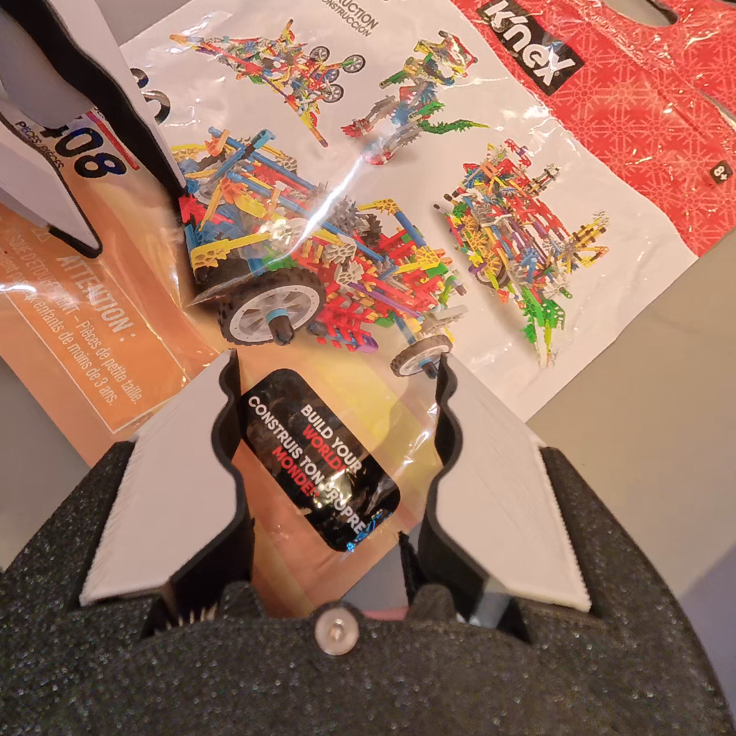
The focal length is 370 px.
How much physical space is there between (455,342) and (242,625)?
0.134 meters

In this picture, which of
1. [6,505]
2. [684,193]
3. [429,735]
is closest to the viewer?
[429,735]

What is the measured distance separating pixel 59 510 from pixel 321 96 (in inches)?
8.00

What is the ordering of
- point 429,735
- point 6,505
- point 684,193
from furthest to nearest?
1. point 684,193
2. point 6,505
3. point 429,735

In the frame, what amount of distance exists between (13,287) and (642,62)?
1.026ft

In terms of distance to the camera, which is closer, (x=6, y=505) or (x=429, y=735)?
(x=429, y=735)

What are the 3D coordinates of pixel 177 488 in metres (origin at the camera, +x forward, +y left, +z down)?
(0.073, 0.040, 0.025)

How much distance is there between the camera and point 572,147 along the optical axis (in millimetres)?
192

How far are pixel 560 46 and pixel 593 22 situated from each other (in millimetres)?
24

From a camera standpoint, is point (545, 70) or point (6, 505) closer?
point (6, 505)

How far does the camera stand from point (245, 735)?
0.038 meters

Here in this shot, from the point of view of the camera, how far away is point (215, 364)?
11.9 cm

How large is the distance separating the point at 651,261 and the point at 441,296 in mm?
96

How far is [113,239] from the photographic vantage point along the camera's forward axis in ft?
0.524

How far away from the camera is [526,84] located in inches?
7.88

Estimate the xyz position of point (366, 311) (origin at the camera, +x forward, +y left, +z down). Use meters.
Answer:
(0.162, 0.002, -0.023)

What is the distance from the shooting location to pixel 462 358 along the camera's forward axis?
0.526 feet

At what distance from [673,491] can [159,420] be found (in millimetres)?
187

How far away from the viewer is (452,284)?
0.169m

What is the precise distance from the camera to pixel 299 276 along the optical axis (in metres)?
0.157

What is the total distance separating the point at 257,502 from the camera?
5.37 inches

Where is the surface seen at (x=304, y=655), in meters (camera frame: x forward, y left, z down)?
(0.046, 0.008, 0.038)
